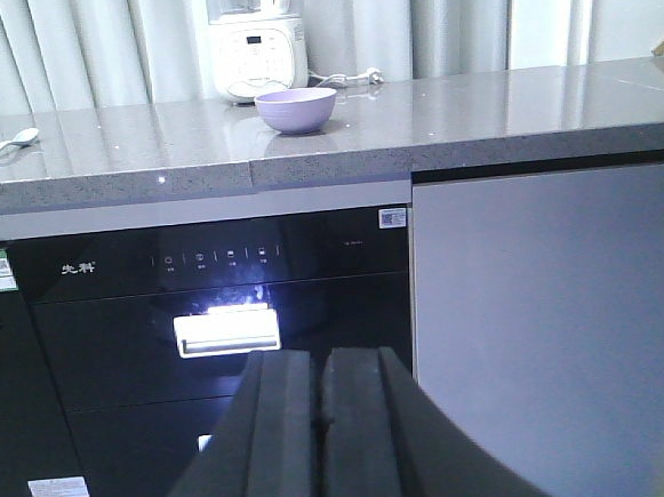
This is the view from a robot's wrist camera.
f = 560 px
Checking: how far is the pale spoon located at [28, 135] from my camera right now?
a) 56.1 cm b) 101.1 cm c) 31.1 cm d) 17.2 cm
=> b)
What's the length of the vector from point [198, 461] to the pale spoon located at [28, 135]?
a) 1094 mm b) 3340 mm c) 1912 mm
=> a)
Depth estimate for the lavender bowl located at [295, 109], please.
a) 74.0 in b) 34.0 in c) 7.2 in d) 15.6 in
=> b)
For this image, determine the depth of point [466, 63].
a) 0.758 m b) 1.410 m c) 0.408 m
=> b)
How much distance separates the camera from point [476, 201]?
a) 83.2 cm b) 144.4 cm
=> a)
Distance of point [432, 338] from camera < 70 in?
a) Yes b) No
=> a)
